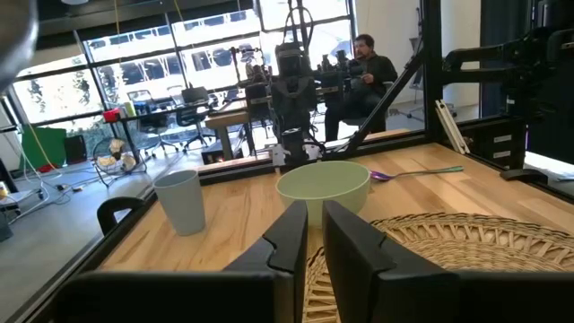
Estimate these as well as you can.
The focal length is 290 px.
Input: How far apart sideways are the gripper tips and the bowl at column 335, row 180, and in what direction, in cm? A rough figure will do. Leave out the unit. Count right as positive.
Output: +7
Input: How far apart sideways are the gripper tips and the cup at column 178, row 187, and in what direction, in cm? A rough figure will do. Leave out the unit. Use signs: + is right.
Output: -20
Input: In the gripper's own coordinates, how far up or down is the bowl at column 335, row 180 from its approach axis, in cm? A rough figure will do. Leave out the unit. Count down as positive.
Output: +15
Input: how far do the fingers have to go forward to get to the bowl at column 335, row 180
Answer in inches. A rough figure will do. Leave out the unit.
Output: 16
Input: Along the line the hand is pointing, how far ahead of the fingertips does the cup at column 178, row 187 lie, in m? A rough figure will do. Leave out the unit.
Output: 0.35
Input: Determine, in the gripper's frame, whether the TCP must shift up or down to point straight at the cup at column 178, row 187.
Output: down
